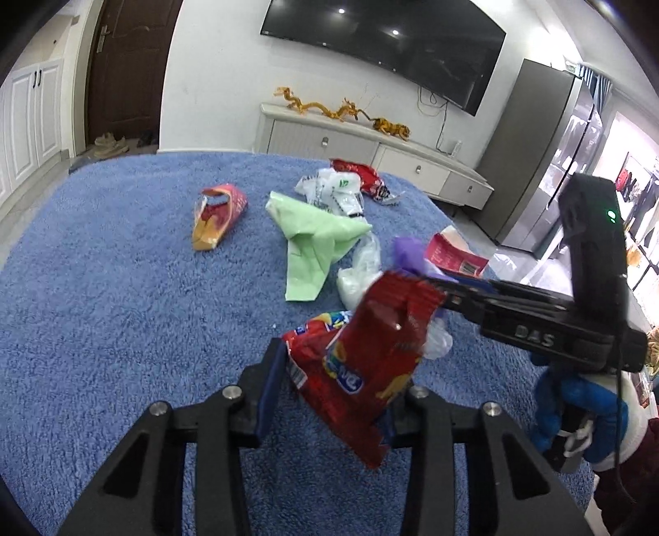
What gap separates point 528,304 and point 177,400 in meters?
0.192

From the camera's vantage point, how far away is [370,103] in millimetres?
1270

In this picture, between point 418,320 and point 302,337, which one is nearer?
point 418,320

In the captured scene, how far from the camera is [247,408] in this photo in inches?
2.82

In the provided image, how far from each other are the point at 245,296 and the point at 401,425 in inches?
4.88

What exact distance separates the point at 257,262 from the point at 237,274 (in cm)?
2.0

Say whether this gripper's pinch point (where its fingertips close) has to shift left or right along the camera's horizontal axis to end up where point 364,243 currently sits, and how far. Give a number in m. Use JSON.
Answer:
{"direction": "right", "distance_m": 0.028}

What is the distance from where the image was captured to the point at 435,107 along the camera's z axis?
4.449 feet

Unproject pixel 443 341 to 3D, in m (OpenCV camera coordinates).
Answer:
(0.076, 0.042, 0.148)

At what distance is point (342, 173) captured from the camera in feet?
0.773

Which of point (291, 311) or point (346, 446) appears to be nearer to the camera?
point (346, 446)

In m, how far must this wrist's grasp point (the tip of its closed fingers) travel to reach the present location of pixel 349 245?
0.081

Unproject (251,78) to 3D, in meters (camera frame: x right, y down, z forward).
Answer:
(-0.396, -1.063, 1.000)

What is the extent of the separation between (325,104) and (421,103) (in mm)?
675

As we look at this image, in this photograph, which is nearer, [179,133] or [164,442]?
[164,442]

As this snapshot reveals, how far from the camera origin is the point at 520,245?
1.808 metres

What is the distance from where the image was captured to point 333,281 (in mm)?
191

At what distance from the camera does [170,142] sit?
3.681 ft

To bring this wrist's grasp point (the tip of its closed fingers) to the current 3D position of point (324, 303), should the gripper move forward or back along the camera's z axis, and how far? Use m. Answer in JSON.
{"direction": "forward", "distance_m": 0.044}

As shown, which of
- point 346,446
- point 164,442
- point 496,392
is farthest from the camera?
point 496,392

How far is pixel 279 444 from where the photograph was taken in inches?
4.04

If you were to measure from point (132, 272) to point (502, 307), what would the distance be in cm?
22.9

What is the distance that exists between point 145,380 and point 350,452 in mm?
114

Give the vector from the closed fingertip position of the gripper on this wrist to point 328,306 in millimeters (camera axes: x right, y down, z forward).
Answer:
(2, -15, 43)

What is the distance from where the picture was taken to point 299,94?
114.1 cm

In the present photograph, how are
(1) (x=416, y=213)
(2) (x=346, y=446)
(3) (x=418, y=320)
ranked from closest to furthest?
(3) (x=418, y=320) → (2) (x=346, y=446) → (1) (x=416, y=213)

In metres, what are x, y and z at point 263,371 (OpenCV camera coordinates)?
(-0.024, 0.036, 0.091)
